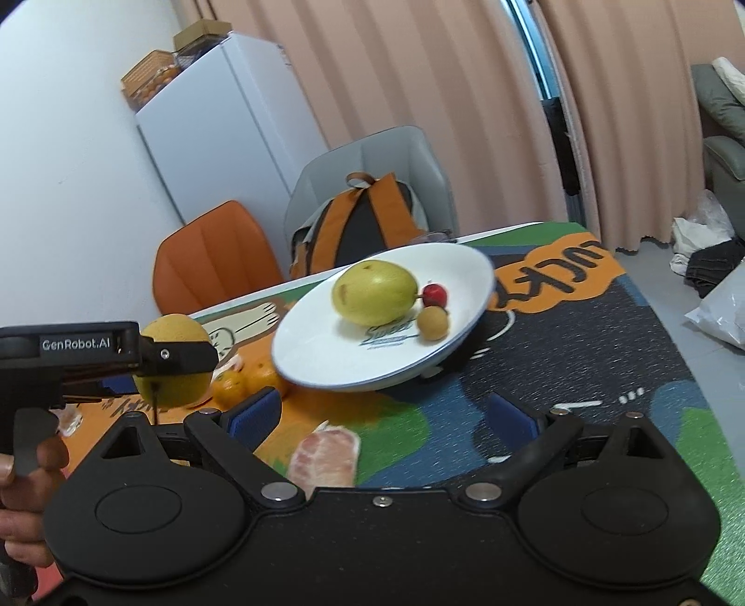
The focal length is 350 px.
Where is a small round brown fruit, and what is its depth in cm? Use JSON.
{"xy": [433, 322], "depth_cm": 26.9}
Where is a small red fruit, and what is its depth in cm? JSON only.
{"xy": [433, 293], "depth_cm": 30.5}
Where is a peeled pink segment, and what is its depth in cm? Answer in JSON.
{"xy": [324, 459], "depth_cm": 19.8}
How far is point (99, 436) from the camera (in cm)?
36.2
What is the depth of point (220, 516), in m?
0.05
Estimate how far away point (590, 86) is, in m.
1.02
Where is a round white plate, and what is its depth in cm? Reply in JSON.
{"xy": [319, 350], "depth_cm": 31.6}
